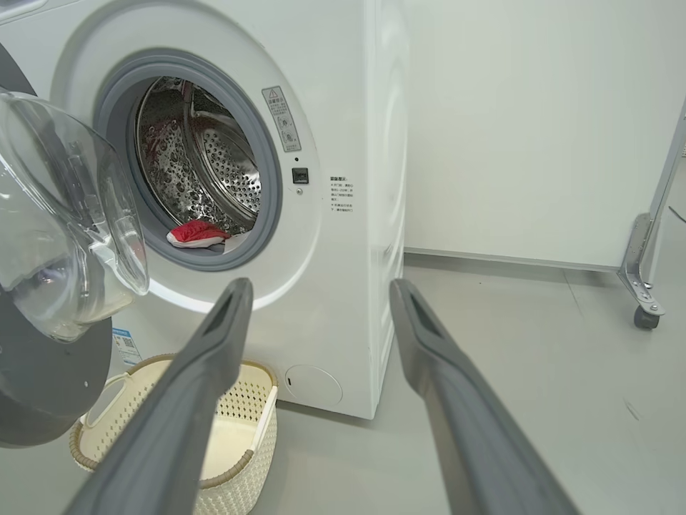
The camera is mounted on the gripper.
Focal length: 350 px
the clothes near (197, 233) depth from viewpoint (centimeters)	60.4
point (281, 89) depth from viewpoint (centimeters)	40.6
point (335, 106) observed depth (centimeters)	39.3
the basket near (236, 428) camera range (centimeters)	60.6
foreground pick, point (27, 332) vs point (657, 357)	point (27, 332)
